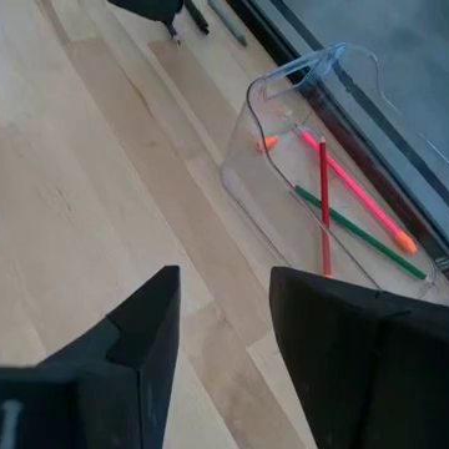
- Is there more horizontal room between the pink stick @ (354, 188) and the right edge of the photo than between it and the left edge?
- No.
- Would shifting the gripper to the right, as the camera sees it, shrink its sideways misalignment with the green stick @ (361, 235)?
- Yes.
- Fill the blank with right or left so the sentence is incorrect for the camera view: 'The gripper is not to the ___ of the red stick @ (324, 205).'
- Left.
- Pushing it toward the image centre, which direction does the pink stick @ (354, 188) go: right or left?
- Left.
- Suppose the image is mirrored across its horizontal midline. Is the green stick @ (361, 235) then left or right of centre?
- Right.
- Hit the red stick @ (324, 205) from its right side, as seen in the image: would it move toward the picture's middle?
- Yes.
